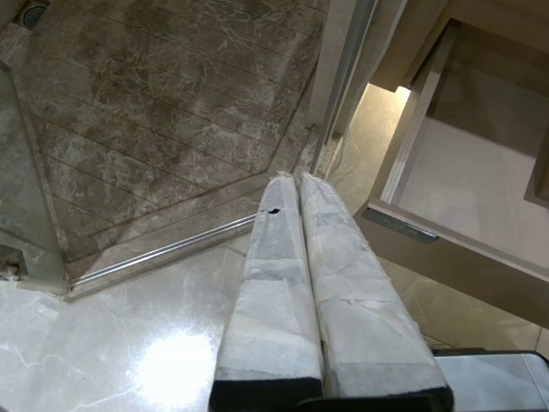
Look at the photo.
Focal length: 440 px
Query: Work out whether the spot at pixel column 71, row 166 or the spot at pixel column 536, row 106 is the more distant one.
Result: spot at pixel column 71, row 166
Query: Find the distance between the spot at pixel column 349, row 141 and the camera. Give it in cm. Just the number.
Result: 102.4
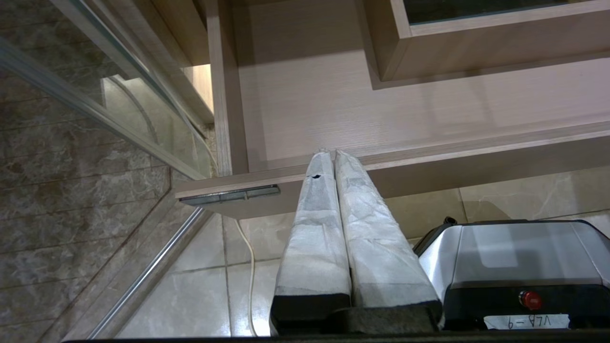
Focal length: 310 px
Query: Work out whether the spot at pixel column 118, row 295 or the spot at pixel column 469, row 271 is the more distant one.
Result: spot at pixel column 118, row 295
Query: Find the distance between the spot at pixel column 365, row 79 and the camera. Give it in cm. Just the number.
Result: 51.5
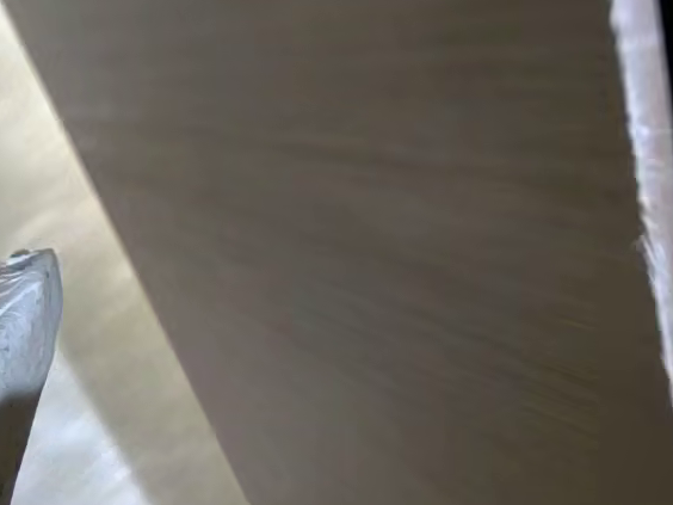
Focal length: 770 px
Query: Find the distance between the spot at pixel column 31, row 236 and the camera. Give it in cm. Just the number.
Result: 40.0
